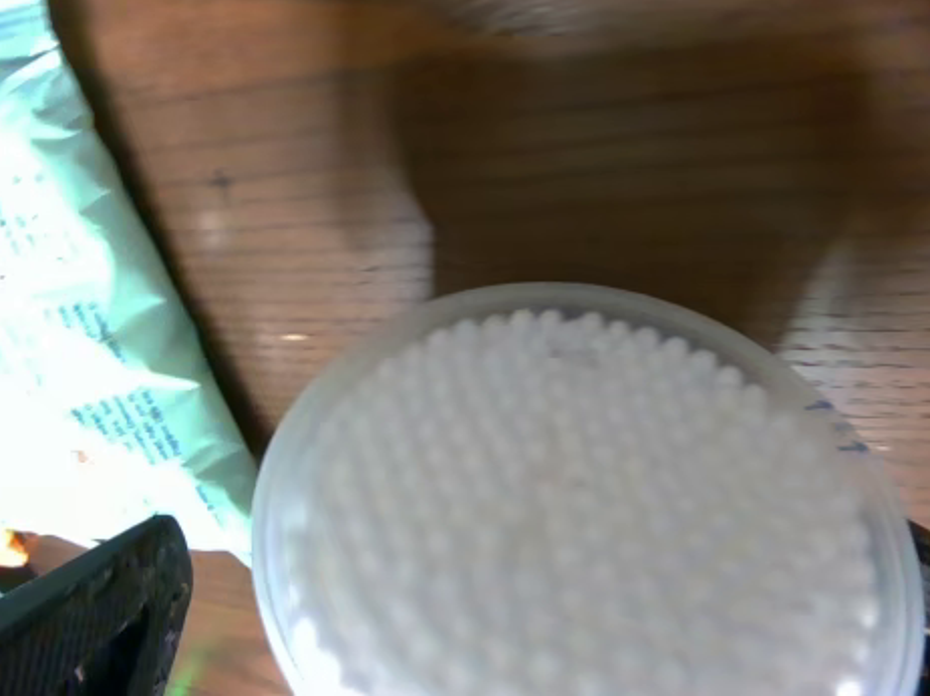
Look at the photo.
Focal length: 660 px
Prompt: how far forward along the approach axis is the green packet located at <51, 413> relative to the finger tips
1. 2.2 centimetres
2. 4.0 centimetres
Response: 2

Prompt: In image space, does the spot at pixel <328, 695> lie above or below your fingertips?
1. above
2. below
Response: 2

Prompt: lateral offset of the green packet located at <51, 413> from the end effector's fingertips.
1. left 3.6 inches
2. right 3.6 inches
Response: 1

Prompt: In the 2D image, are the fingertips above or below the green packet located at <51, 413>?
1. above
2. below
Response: 2

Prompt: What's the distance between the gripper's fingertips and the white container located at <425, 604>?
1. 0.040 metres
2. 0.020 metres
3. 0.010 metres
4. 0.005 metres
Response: 2

